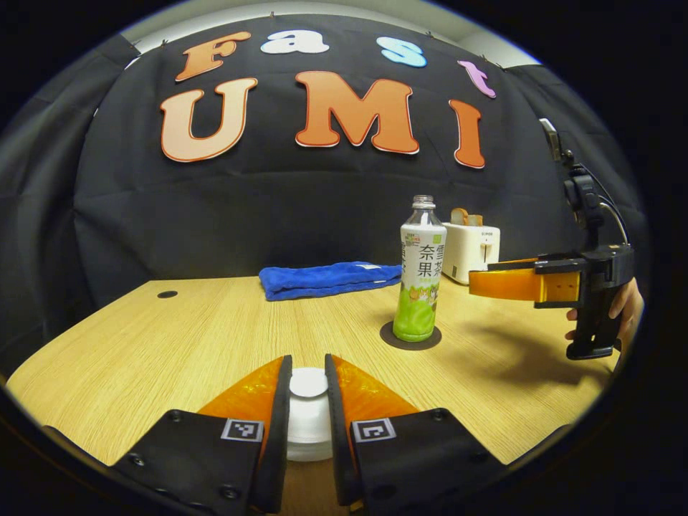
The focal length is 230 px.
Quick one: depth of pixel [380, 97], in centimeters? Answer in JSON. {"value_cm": 51.3}
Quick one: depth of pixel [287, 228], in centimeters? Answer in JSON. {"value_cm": 59.5}
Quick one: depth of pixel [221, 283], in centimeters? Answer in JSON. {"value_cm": 54.9}
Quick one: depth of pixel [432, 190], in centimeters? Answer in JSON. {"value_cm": 62.0}
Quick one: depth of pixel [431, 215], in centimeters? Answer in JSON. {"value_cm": 26.2}
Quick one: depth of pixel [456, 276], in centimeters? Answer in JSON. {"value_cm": 53.4}
